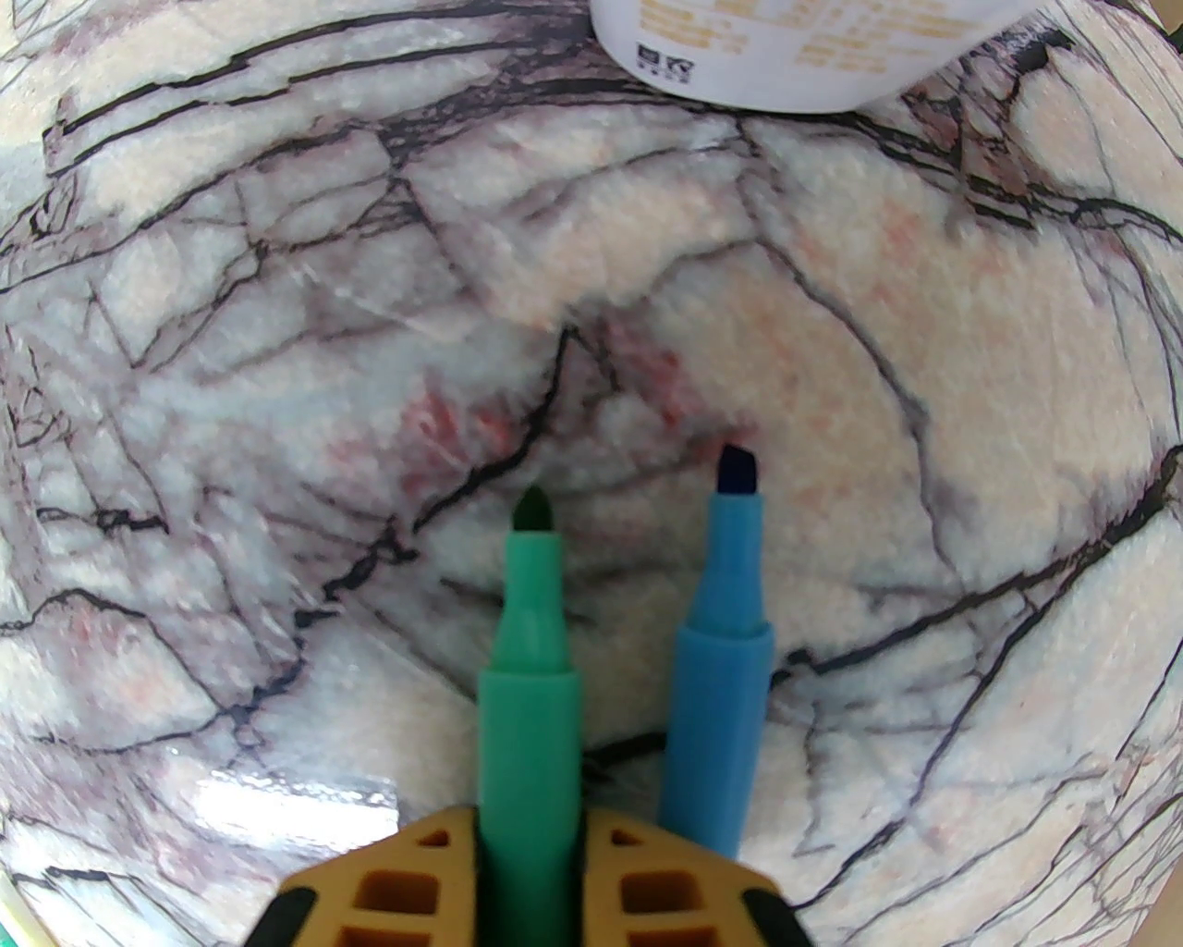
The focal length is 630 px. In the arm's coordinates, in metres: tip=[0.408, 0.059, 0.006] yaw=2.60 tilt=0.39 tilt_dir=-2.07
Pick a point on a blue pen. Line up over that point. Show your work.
Blue pen: at (720, 667)
Where the gripper would land: (546, 787)
Offset right in the image ~ 0.023 m
Offset up in the image ~ 0.023 m
Image right, in the arm's axes = (cos(yaw), sin(yaw)) = (cos(2.60), sin(2.60)) = (-0.857, 0.516)
Image up, in the arm's axes = (-sin(yaw), cos(yaw)) = (-0.516, -0.857)
Move = offset right * image right + offset up * image up = 0.023 * (-0.857, 0.516) + 0.023 * (-0.516, -0.857) = (-0.032, -0.008) m
Target = tip + move = (0.408, 0.059) + (-0.032, -0.008) = (0.376, 0.051) m
Length of the move = sqrt((-0.032)**2 + (-0.008)**2) = 0.033 m
Lined up before the move (within 0.02 m)? 0.033 >= 0.02, so no
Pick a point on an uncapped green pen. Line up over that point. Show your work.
Uncapped green pen: at (529, 647)
Where the gripper would land: (546, 787)
Offset right in the image ~ -0.003 m
Offset up in the image ~ 0.028 m
Image right, in the arm's axes = (cos(yaw), sin(yaw)) = (cos(2.60), sin(2.60)) = (-0.857, 0.516)
Image up, in the arm's axes = (-sin(yaw), cos(yaw)) = (-0.516, -0.857)
Move = offset right * image right + offset up * image up = -0.003 * (-0.857, 0.516) + 0.028 * (-0.516, -0.857) = (-0.012, -0.026) m
Target = tip + move = (0.408, 0.059) + (-0.012, -0.026) = (0.396, 0.033) m
Length of the move = sqrt((-0.012)**2 + (-0.026)**2) = 0.029 m
Lined up before the move (within 0.02 m)? 0.029 >= 0.02, so no
